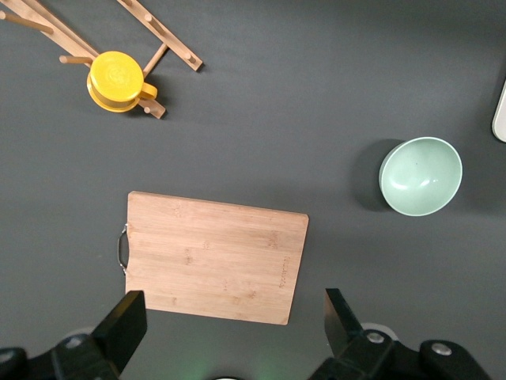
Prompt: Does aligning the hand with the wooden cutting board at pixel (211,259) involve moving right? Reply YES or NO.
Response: NO

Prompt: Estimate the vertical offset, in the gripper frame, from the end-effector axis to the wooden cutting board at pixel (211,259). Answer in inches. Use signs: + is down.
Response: 4.0

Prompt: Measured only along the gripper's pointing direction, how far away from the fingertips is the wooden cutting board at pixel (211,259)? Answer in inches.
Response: 16.4

